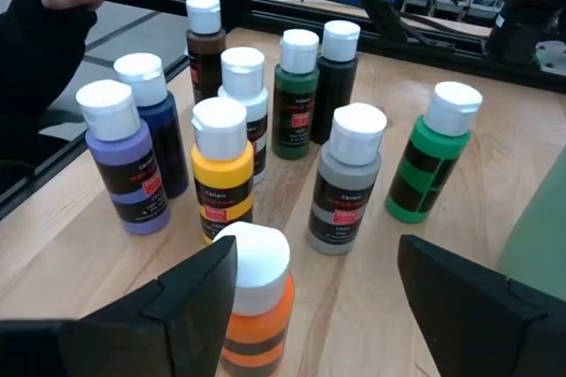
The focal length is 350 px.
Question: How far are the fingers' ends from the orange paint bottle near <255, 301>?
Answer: 0.029 metres.

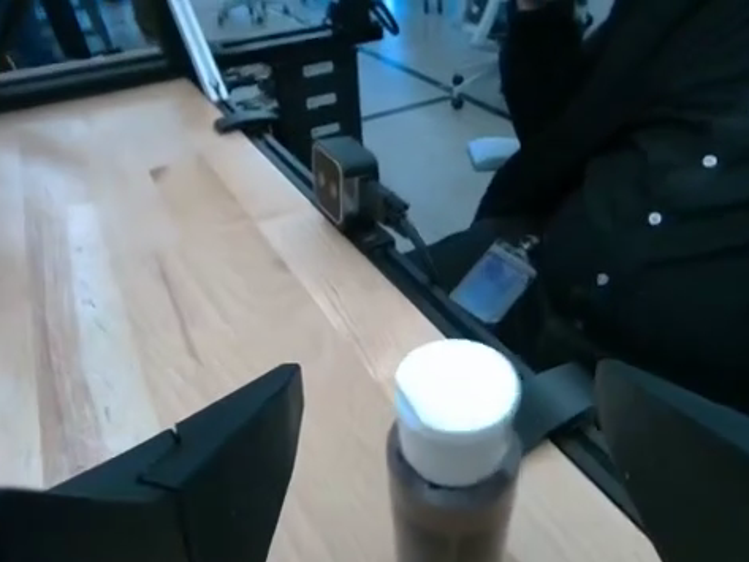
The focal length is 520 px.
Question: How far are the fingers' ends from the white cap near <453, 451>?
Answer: 0.015 metres.

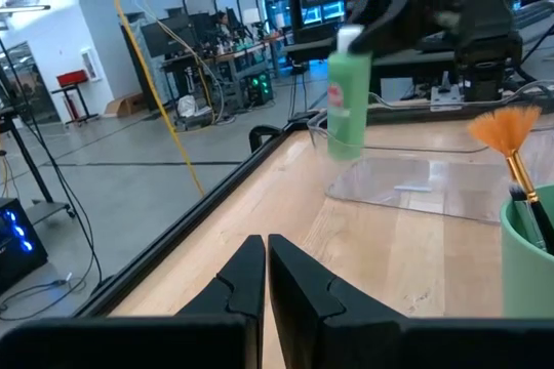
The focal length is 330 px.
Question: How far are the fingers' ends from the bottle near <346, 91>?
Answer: 0.341 metres.

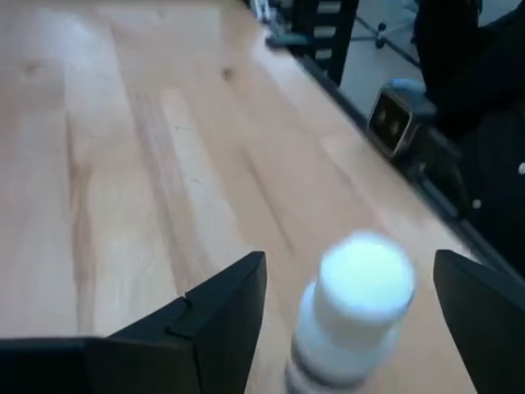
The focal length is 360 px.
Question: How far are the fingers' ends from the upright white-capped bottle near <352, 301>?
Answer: 0.017 metres.

